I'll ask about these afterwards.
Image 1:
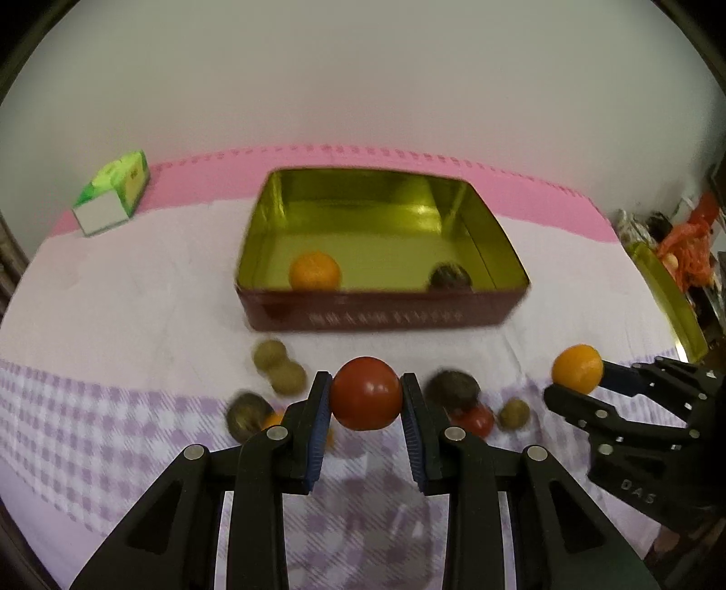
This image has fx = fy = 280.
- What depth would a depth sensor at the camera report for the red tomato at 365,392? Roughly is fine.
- 10 centimetres
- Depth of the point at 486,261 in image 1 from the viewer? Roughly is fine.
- 28 centimetres
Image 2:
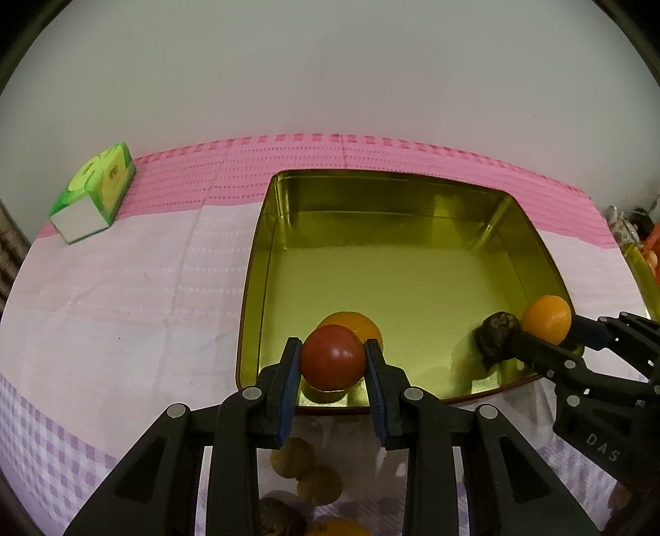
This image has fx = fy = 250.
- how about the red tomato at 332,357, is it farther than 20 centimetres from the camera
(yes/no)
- no
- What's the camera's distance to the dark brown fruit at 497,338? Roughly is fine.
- 15 centimetres
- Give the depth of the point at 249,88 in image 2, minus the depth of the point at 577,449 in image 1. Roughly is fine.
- 9 centimetres
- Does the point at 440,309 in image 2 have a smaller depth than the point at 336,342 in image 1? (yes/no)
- yes
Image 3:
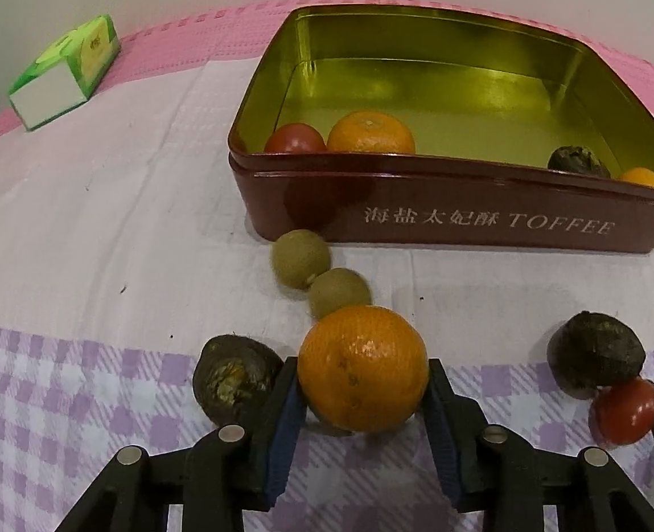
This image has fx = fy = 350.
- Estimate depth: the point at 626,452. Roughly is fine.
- 9 centimetres
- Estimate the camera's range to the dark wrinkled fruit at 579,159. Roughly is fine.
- 15 centimetres
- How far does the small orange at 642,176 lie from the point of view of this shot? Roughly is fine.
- 13 centimetres
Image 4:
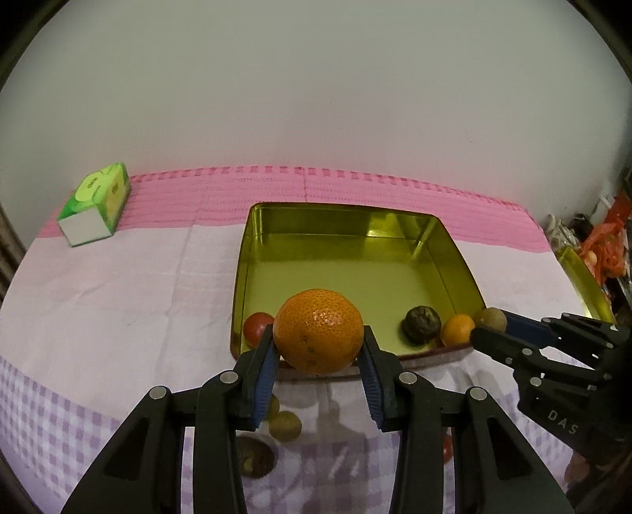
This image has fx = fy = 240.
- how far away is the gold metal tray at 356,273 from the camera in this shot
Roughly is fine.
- 27 centimetres
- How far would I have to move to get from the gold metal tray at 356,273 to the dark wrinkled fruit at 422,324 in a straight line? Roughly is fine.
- 10 centimetres
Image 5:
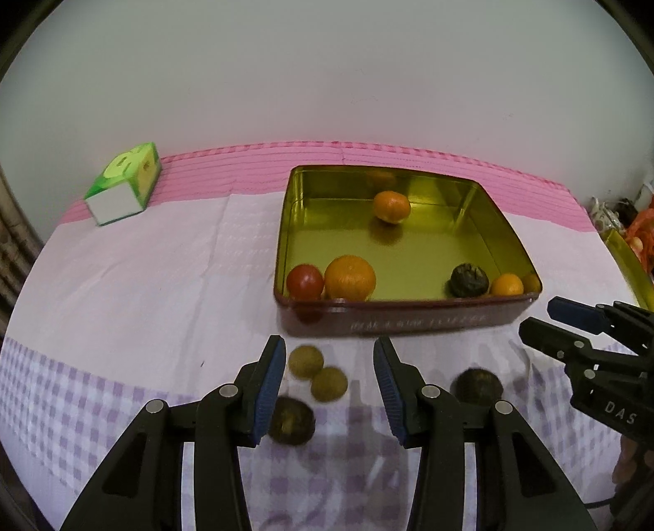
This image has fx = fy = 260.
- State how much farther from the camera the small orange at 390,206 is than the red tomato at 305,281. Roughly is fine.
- 6 centimetres
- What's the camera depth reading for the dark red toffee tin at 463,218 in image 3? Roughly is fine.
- 14 centimetres
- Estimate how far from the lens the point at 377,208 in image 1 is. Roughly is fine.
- 32 centimetres
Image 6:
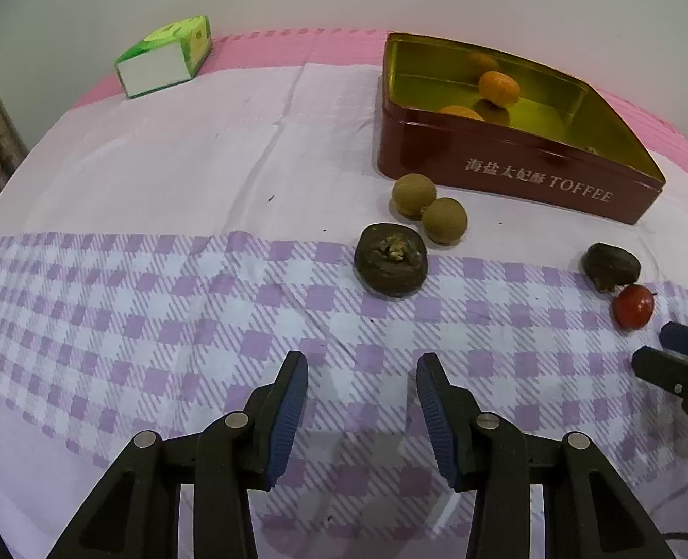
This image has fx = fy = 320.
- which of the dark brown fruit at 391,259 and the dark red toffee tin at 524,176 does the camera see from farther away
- the dark red toffee tin
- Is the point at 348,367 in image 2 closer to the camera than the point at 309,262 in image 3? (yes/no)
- yes
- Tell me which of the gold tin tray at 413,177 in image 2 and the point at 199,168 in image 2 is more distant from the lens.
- the point at 199,168 in image 2
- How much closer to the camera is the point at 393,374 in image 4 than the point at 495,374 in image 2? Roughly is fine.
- 7 centimetres
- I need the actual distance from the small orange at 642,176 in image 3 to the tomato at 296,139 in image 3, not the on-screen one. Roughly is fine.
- 19 centimetres
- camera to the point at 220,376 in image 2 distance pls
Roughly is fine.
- 15 centimetres
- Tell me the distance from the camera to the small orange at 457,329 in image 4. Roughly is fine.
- 20 centimetres
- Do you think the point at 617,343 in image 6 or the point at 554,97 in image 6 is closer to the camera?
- the point at 617,343 in image 6
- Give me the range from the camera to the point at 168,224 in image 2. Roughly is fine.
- 22 centimetres
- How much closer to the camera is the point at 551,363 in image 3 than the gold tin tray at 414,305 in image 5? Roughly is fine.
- 4 centimetres
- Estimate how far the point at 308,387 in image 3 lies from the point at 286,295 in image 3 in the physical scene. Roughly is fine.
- 5 centimetres
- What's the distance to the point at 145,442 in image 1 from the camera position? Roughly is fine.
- 14 centimetres
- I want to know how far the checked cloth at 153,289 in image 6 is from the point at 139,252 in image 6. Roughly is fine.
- 3 centimetres
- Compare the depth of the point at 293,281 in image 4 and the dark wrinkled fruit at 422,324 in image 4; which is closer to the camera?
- the dark wrinkled fruit at 422,324 in image 4
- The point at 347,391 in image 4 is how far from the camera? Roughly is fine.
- 19 centimetres
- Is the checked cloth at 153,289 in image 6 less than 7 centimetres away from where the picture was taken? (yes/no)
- no
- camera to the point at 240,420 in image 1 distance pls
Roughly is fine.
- 15 centimetres
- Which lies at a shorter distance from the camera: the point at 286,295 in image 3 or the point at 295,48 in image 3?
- the point at 286,295 in image 3
